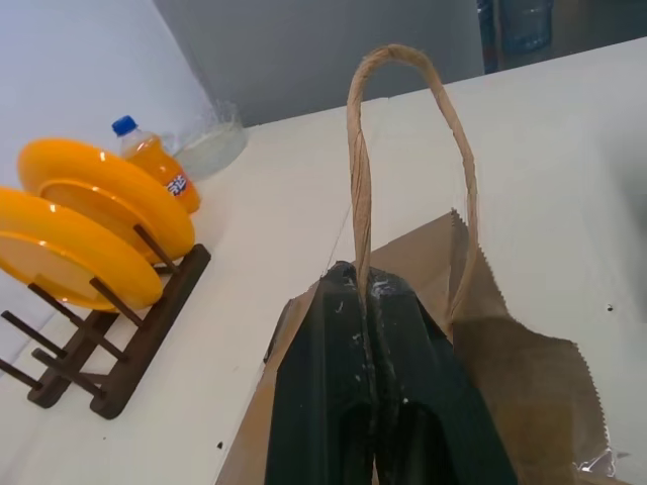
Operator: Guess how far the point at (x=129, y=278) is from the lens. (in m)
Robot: Approximately 0.380 m.
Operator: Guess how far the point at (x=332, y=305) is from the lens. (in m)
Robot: Approximately 0.074 m.
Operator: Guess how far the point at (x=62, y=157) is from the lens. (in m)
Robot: Approximately 0.379 m.
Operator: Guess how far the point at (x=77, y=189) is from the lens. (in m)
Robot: Approximately 0.404 m.
